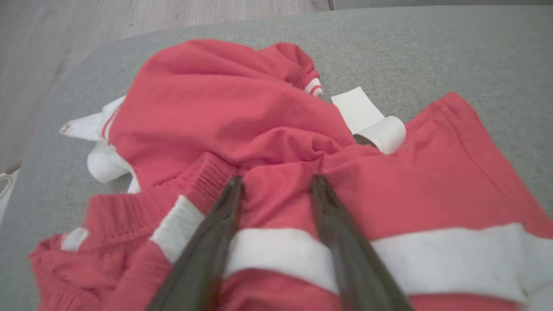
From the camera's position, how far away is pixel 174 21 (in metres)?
0.723

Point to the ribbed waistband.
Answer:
[129, 216]

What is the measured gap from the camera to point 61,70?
67.3 cm

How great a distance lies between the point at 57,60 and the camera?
69.0 centimetres

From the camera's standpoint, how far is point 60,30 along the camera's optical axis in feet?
2.416

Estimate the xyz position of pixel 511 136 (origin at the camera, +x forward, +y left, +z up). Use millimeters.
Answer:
(139, -164, 20)

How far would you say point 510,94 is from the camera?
147 millimetres

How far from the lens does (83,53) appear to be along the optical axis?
0.695 m

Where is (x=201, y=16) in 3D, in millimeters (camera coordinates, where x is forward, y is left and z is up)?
(728, 265, 527)

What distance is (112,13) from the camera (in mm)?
753

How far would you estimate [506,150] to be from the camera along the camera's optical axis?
0.137 metres
